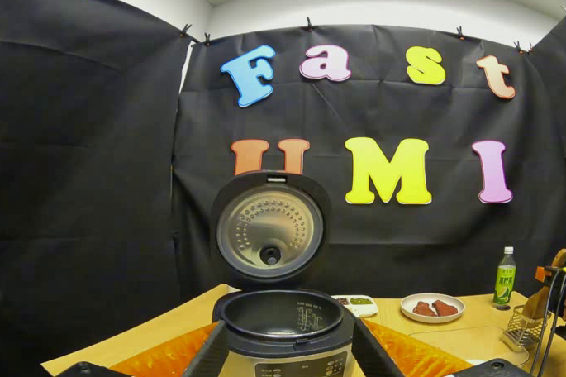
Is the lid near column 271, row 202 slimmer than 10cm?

No.

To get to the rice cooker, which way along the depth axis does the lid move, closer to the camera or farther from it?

Closer.

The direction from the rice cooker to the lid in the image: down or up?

Up.

